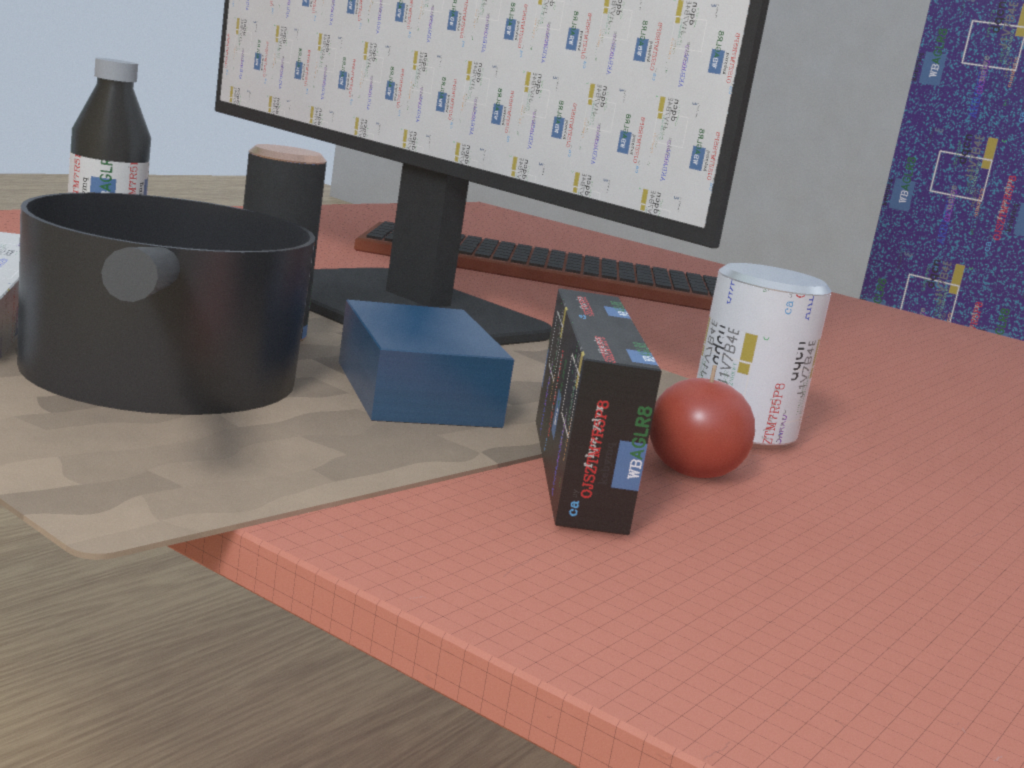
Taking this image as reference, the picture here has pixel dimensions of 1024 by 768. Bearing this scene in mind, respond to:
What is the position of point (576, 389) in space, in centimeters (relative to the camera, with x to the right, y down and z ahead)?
(3.2, 0.3, 60.8)

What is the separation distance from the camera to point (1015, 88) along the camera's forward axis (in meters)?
1.430

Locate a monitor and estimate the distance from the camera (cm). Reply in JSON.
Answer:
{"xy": [503, 116], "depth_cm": 91.9}

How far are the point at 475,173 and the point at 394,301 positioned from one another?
0.133 metres

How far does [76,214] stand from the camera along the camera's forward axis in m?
0.776

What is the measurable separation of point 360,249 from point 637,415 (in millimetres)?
715

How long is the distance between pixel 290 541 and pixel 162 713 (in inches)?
47.49

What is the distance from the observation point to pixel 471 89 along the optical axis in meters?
0.940

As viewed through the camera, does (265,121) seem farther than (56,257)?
Yes

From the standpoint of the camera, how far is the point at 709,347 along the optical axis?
2.658 feet

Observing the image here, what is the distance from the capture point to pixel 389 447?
27.28 inches

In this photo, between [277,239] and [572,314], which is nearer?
[572,314]

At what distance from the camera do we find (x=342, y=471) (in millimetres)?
645

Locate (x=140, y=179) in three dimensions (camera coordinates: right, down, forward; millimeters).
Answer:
(-276, -152, 911)

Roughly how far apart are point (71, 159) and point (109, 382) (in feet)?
0.966

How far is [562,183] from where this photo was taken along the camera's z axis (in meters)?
0.886

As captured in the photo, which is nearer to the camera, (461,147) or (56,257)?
(56,257)

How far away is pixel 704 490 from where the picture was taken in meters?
0.716

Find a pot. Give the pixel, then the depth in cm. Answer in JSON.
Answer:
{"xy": [171, 333], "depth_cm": 67.3}
